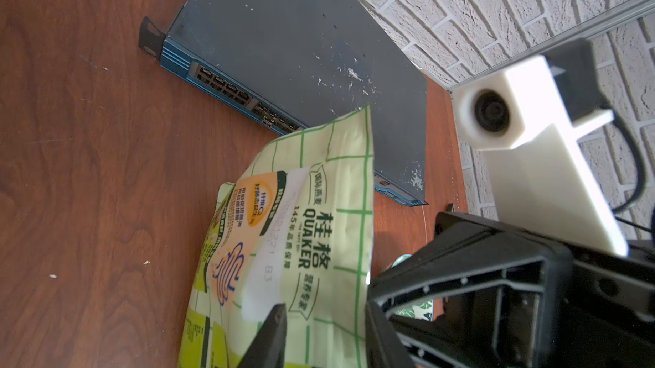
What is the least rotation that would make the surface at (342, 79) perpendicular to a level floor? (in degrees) 90
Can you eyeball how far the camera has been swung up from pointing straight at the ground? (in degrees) 40
